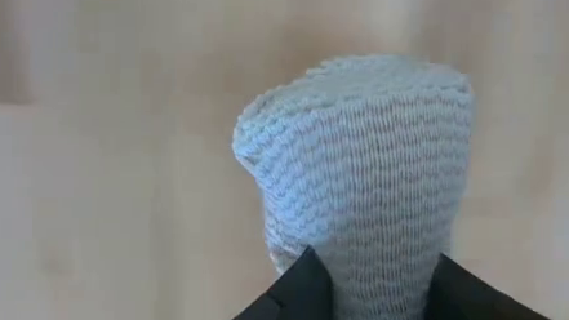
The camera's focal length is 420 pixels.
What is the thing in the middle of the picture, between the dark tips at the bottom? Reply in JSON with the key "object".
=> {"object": "pale knitted fabric item, possibly rolled or folded"}
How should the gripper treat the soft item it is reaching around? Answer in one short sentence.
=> Hold it with a gentle, steady squeeze so the fabric doesn't slip or snag.
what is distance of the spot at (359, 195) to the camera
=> Around 8.3 cm
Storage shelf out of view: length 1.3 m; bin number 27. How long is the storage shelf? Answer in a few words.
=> 1.3 m
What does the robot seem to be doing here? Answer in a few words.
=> Gripping or picking up a knitted item
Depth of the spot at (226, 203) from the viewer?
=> Around 18.5 cm
